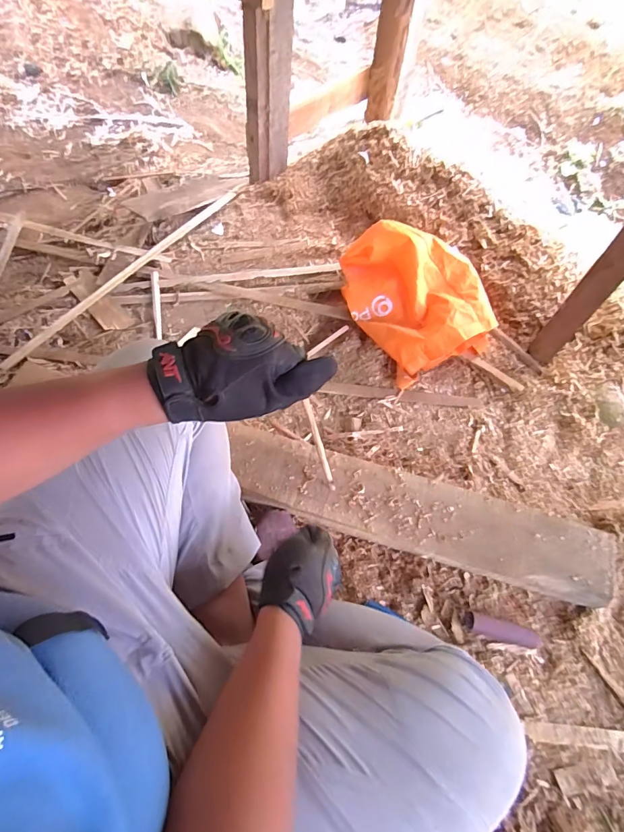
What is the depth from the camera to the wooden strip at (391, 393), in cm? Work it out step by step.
Edge pixels: (323, 387), (482, 405)
Physical span across the view ≈ 33.3 cm
Span in the image = √((482 - 323)² + (405 - 387)²) = 160 px
Focal length ≈ 420 px
Distance from the camera = focal length · physical span / span in the image = 420 · 33.3 / 160 = 87.4 cm
